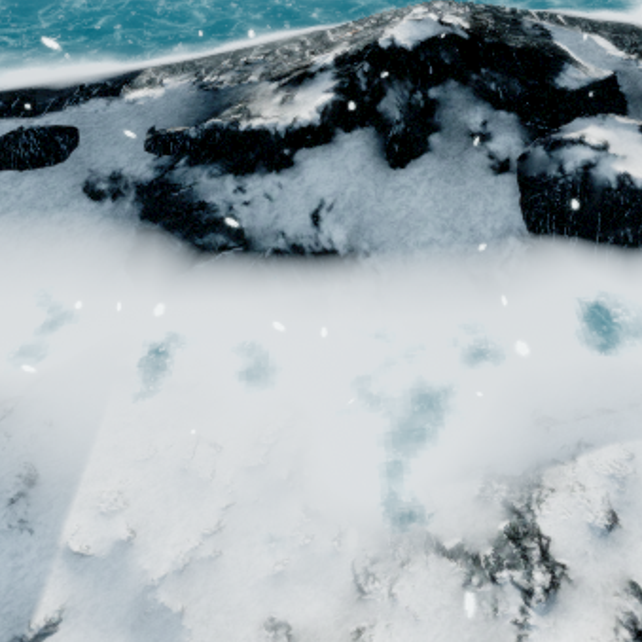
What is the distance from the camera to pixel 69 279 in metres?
5.12

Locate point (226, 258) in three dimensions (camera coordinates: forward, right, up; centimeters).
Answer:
(487, -68, 49)

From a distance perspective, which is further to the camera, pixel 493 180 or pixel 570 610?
pixel 493 180

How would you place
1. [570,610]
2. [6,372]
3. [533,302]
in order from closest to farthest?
[570,610], [533,302], [6,372]

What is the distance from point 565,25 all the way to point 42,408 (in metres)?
5.75

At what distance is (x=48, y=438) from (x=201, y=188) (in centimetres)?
215

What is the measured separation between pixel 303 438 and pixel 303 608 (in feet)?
3.43

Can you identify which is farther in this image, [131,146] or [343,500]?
[131,146]

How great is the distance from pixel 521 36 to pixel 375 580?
4.80 meters

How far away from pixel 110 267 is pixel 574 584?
3.98m

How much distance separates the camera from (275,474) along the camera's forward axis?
12.6ft

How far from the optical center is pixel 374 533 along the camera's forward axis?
11.5ft

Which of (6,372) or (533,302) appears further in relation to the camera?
(6,372)

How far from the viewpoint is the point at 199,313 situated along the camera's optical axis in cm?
479

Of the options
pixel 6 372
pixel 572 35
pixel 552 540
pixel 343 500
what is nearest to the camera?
pixel 552 540

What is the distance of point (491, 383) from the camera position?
405 cm

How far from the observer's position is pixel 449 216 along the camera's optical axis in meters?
4.66

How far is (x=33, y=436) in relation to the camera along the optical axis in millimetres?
4198

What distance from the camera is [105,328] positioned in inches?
191

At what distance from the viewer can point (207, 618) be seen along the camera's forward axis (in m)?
3.29

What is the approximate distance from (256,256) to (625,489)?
3.08 metres

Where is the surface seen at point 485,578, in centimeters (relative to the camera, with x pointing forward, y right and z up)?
(304, 85, -131)

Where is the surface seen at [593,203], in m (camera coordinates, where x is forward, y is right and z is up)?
(4.43, 2.15, 0.93)
